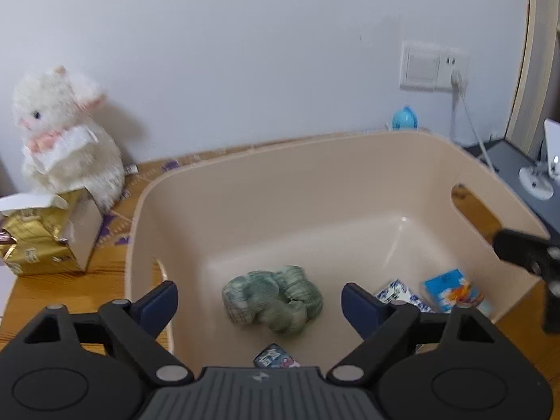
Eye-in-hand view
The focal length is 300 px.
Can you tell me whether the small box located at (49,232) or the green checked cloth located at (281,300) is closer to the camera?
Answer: green checked cloth
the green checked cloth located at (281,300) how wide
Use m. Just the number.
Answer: 0.054
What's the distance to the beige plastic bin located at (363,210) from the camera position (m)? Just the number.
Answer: 0.330
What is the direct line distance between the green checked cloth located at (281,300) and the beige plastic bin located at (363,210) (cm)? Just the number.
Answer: 15.1
